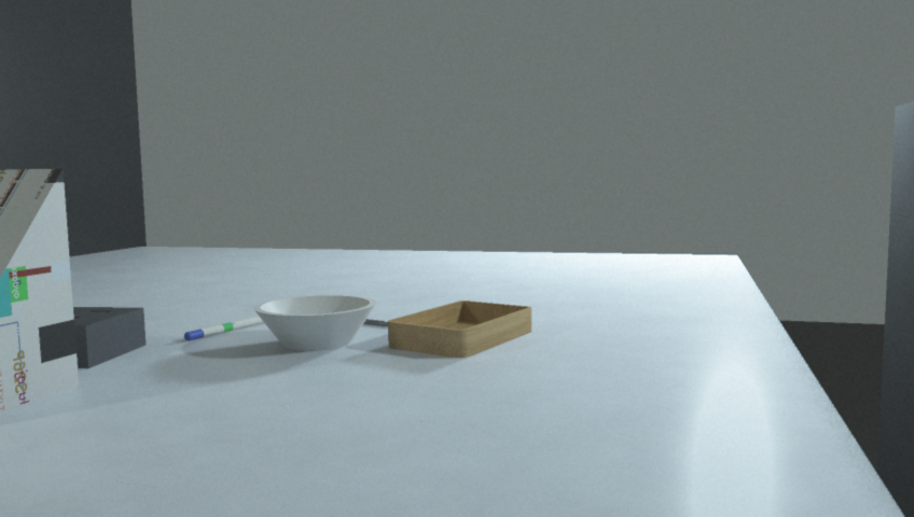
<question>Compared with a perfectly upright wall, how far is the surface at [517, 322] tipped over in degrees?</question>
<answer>0</answer>
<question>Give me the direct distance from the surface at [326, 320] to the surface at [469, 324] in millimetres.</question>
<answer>137</answer>
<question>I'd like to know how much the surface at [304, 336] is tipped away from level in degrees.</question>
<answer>55</answer>
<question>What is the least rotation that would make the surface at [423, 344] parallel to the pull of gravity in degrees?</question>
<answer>0</answer>
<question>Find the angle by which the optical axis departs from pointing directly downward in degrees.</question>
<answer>83</answer>
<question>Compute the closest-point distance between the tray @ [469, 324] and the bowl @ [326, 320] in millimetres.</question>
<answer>16</answer>
